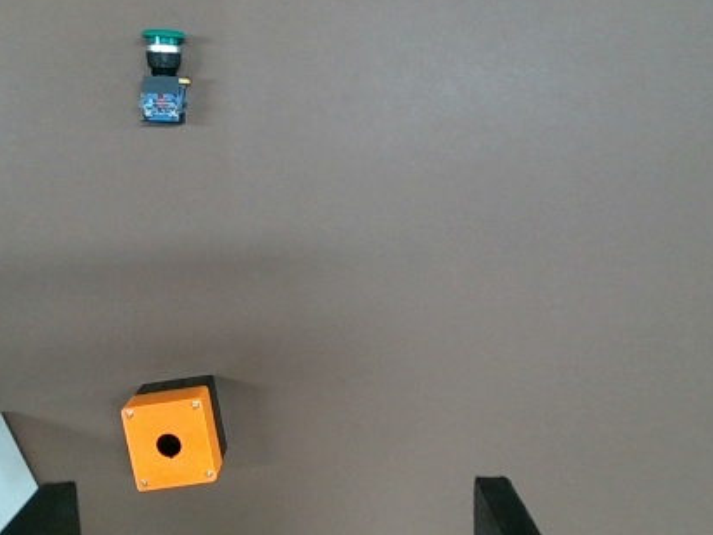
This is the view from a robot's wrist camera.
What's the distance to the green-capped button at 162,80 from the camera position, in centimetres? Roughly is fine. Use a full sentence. The distance between the lens and the green-capped button at 162,80 is 56 centimetres.
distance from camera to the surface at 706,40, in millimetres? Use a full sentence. Measured from the camera, the surface at 706,40 is 595 millimetres away.
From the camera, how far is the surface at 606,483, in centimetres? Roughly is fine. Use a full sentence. The camera is separated from the surface at 606,483 by 67 centimetres.
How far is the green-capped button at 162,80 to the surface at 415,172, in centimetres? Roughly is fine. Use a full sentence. Measured in 3D, the distance from the green-capped button at 162,80 to the surface at 415,172 is 24 centimetres.
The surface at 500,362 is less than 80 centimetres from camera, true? yes
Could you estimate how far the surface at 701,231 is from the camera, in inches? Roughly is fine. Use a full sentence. Looking through the camera, the surface at 701,231 is about 25 inches away.
